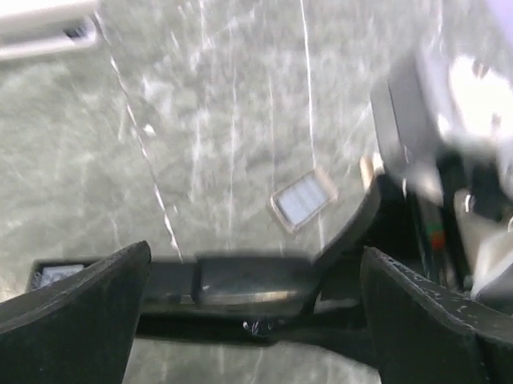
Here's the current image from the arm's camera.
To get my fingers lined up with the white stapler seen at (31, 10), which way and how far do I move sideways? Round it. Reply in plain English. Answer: For the fingers to line up with the white stapler seen at (31, 10), the hand should shift 13 centimetres to the left.
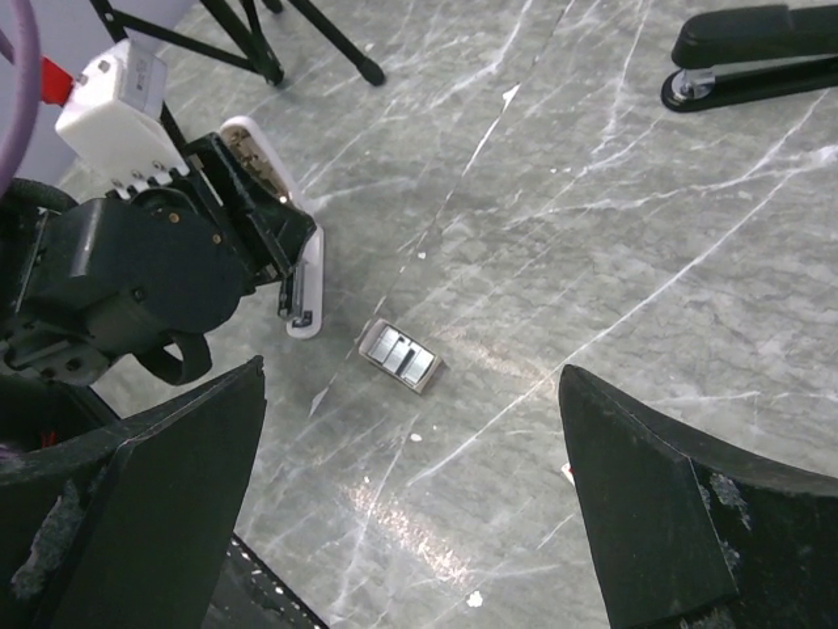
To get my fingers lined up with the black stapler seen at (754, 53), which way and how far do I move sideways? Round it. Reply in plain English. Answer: For the fingers to line up with the black stapler seen at (754, 53), the hand should shift 21 centimetres to the right.
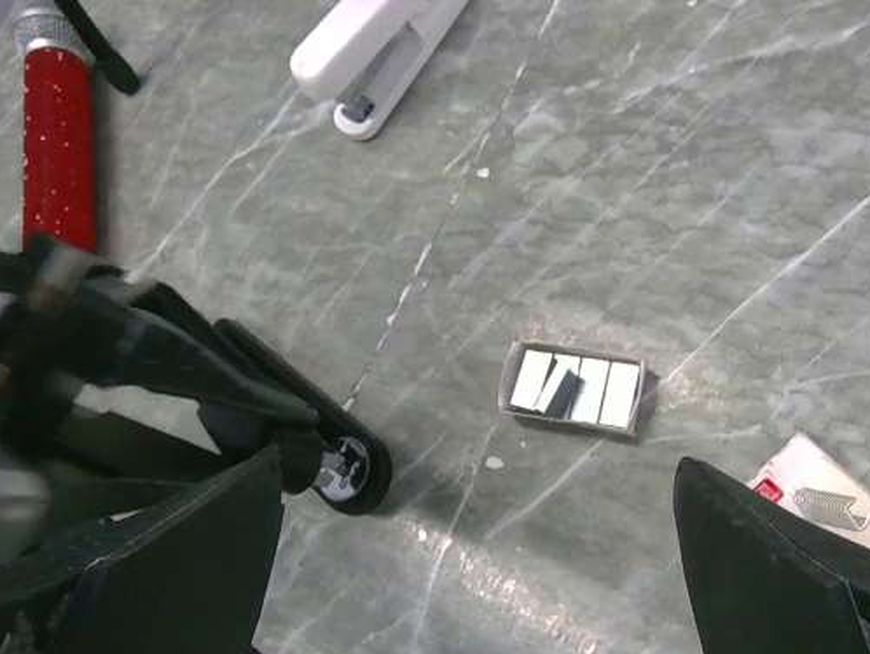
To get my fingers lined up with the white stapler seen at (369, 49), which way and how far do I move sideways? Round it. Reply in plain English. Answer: For the fingers to line up with the white stapler seen at (369, 49), the hand should shift 6 centimetres to the left.
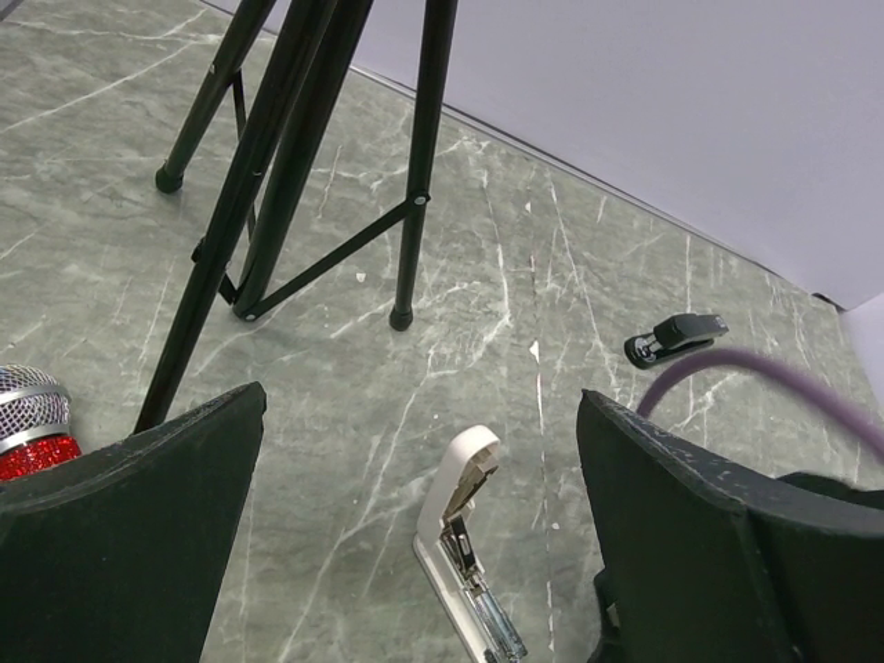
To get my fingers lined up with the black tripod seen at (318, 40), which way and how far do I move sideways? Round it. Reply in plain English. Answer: For the fingers to line up with the black tripod seen at (318, 40), the hand should shift 4 centimetres to the left.
